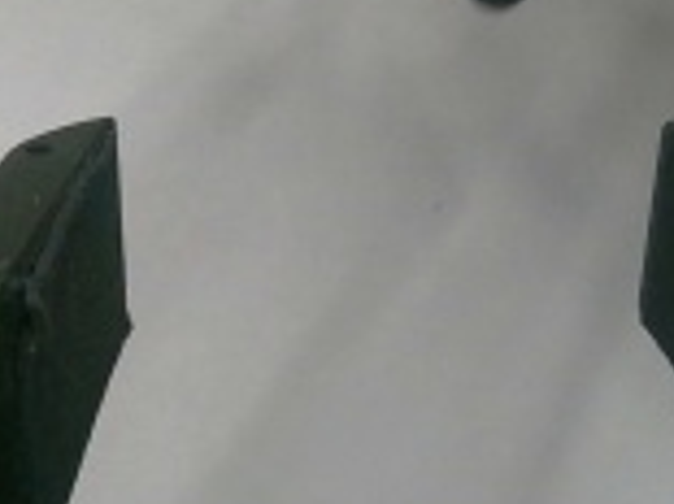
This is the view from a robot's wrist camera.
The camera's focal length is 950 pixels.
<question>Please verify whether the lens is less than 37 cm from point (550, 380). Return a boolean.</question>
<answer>True</answer>
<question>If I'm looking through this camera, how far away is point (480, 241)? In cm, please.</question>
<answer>Around 25.3 cm</answer>
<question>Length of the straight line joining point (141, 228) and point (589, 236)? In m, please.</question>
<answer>Around 0.123 m</answer>
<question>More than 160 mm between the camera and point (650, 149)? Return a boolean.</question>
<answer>True</answer>
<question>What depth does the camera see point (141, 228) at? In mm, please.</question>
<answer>Around 223 mm</answer>
